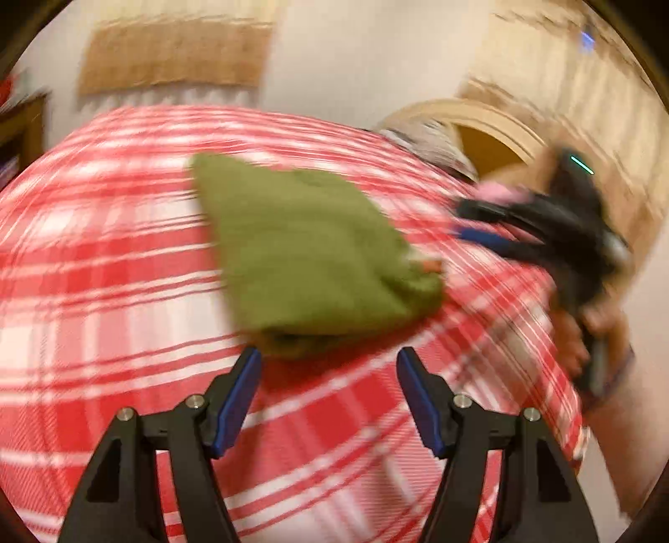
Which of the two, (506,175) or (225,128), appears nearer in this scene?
(225,128)

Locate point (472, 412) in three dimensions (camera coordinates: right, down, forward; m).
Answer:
(0.050, 0.044, 0.069)

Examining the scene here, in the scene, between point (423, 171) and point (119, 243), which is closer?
point (119, 243)

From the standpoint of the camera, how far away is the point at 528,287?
45.1cm

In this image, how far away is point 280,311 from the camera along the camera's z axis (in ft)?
0.48

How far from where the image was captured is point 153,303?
171 mm

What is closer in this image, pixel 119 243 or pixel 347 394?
pixel 347 394

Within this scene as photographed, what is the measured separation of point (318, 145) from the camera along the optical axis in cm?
70.1

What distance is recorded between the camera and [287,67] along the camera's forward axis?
1456mm

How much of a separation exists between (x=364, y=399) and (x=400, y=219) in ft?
1.18

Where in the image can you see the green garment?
[310,255]

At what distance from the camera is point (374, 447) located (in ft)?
0.48

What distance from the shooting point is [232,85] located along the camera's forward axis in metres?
1.41

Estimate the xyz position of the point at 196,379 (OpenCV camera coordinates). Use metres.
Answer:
(-0.084, 0.062, 0.142)

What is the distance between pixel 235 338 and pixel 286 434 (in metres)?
0.08

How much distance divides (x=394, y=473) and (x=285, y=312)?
131mm

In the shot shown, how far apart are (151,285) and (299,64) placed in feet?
7.16

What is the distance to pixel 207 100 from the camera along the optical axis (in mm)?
1396
